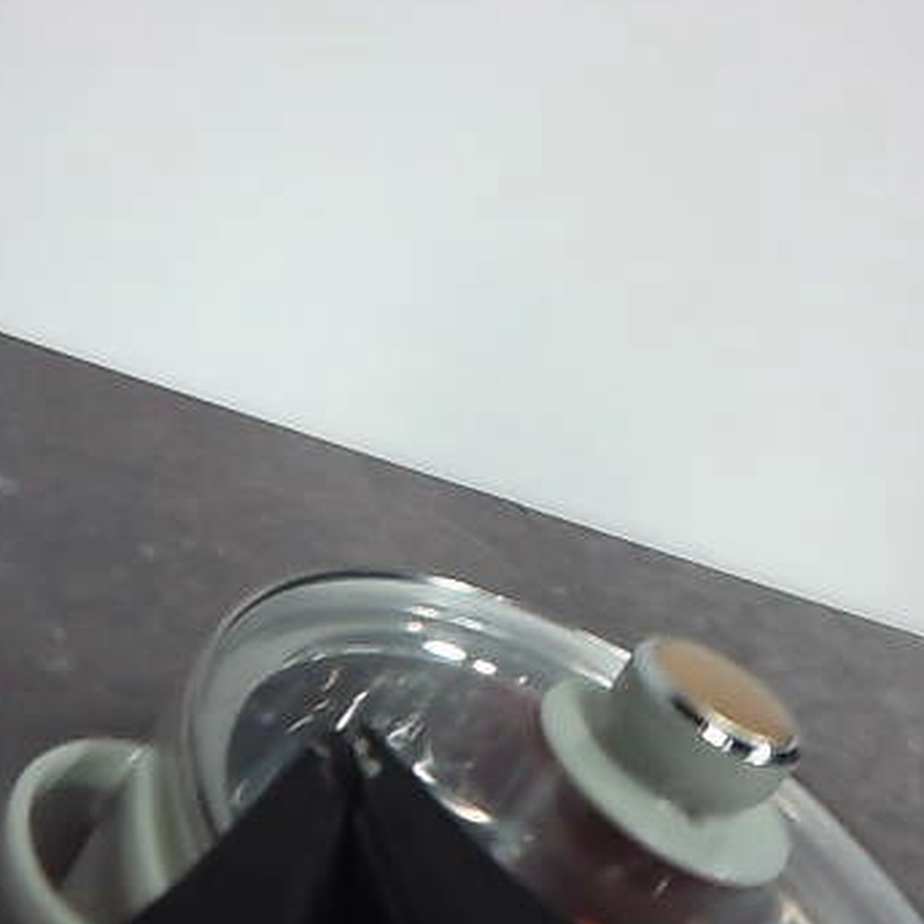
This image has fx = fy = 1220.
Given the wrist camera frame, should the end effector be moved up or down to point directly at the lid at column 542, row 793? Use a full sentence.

In the camera picture, the jaws need to travel toward the lid at column 542, row 793 by going down.

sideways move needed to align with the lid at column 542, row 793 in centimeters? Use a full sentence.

The off-center distance of the lid at column 542, row 793 from the gripper centerline is 4.9cm to the right.

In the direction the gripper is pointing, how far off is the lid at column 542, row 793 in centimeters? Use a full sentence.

In the gripper's forward direction, the gap from the tips to the lid at column 542, row 793 measures 14.6cm.

